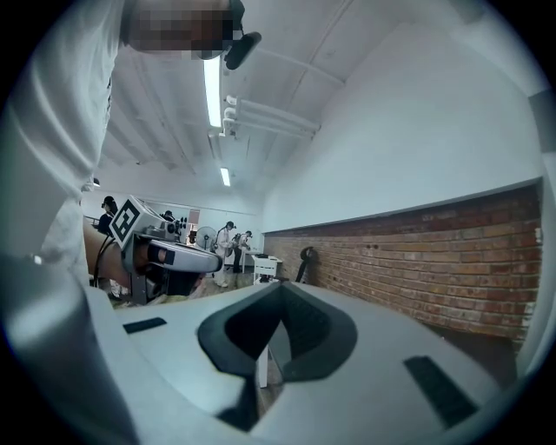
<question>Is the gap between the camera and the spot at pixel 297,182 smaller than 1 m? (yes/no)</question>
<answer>No.</answer>
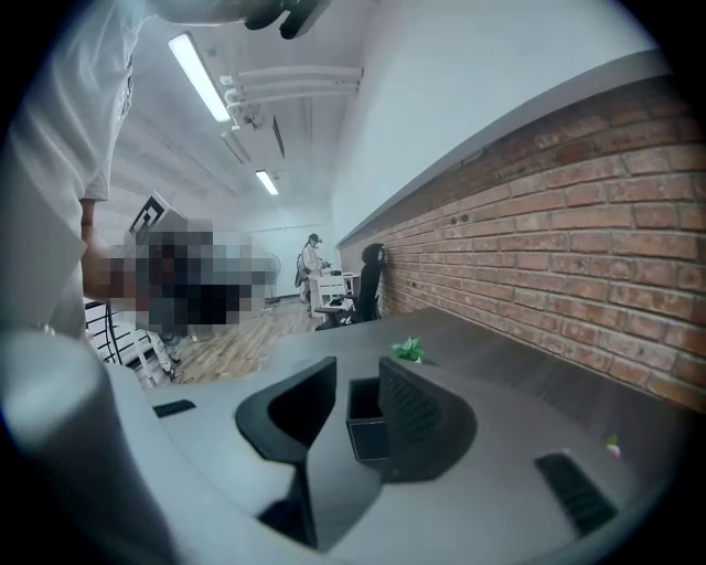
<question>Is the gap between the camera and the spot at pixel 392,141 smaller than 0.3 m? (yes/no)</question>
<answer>No.</answer>
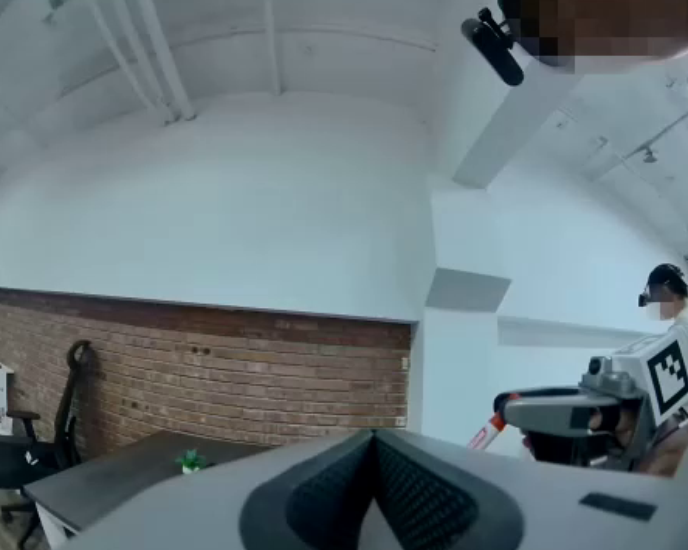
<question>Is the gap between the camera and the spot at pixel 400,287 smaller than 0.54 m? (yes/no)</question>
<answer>No.</answer>
